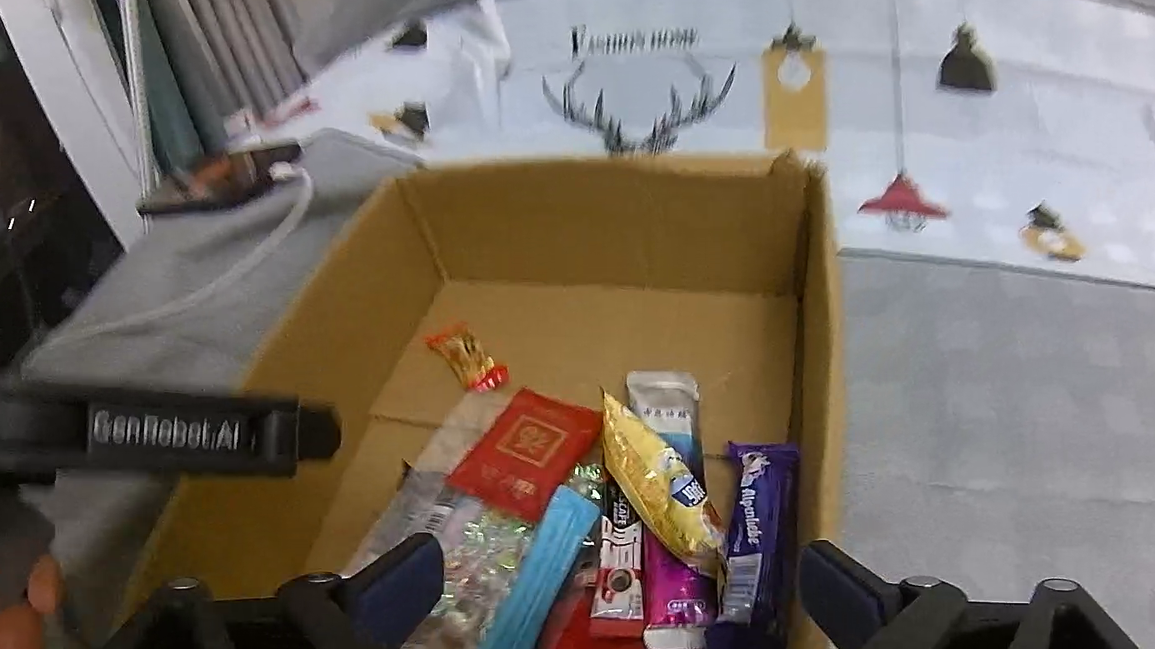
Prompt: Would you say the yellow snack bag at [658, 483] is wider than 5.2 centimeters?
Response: no

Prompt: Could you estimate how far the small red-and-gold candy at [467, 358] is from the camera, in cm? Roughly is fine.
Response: 39 centimeters

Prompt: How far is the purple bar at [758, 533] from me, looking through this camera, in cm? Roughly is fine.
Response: 27 centimeters

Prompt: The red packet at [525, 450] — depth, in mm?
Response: 317 millimeters

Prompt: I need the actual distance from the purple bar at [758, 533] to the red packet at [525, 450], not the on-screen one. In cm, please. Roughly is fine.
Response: 12 centimeters

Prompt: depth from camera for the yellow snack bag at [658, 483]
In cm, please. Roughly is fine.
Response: 28 centimeters

